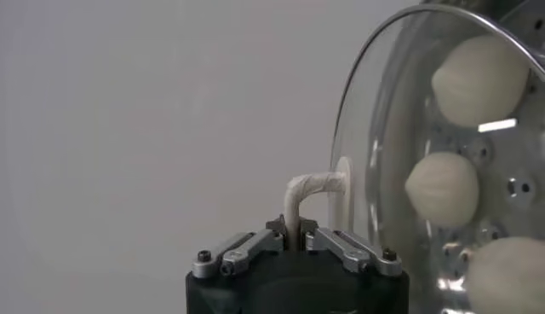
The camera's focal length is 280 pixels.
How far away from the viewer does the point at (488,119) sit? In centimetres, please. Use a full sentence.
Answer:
In this image, the depth of the point at (488,119) is roughly 21.7 centimetres.
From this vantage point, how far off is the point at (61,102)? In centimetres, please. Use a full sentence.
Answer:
The point at (61,102) has a depth from the camera of 49.6 centimetres.
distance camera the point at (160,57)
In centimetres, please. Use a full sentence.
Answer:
The distance between the lens and the point at (160,57) is 53.3 centimetres.
